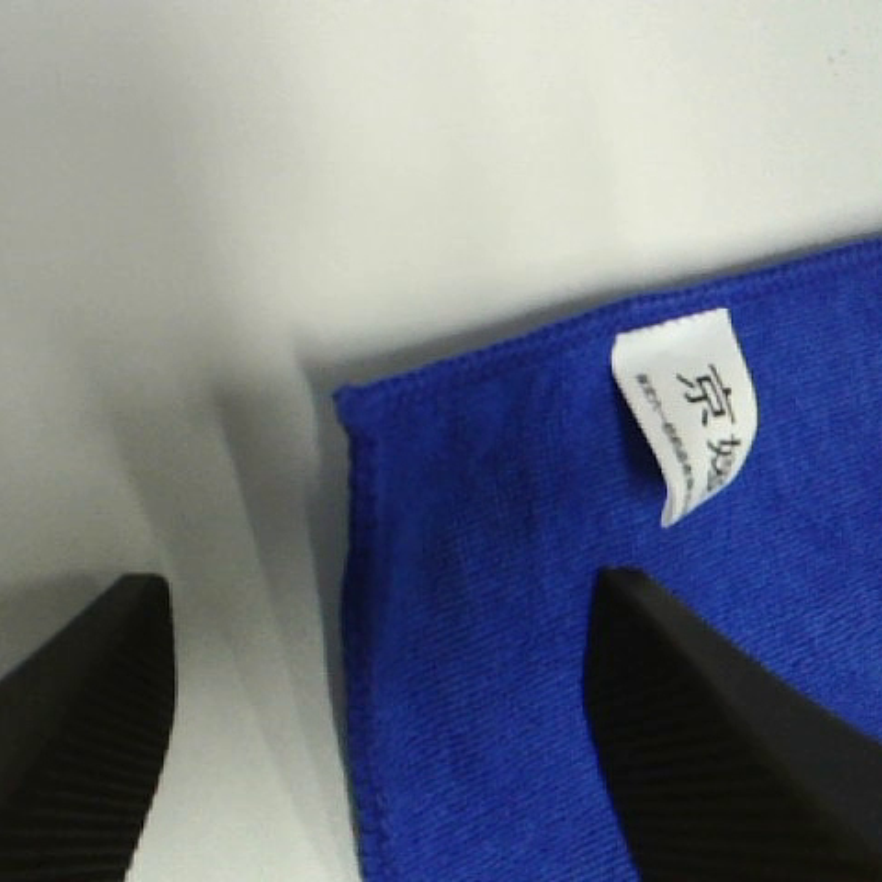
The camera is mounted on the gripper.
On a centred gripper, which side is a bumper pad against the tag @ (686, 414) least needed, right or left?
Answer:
left
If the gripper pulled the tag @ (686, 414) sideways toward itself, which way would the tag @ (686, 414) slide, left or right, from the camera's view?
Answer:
left
